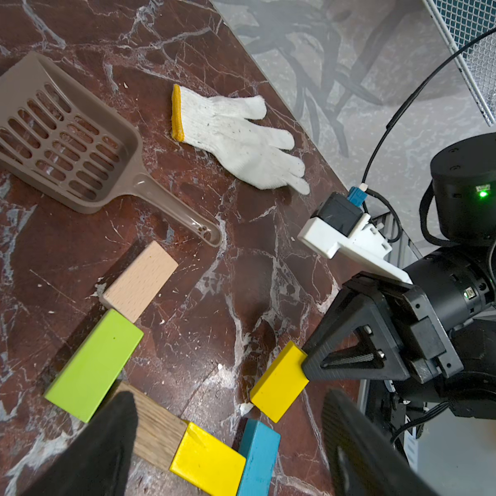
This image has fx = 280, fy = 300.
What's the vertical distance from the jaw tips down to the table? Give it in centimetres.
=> The tips are 13.7 cm up.
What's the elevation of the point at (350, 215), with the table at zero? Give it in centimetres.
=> Its height is 11.7 cm.
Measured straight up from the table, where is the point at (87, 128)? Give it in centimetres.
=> It's 0.0 cm up.
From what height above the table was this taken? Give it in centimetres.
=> The camera is at 22.4 cm.
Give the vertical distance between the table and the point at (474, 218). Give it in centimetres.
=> Its height is 18.3 cm.
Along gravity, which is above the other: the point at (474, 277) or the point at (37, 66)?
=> It's the point at (474, 277).
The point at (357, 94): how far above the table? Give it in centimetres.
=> Its height is 6.8 cm.
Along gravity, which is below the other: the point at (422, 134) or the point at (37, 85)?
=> It's the point at (37, 85).
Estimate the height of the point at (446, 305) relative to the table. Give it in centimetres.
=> It's 14.7 cm up.
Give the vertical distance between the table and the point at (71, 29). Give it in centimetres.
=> It's 0.0 cm up.
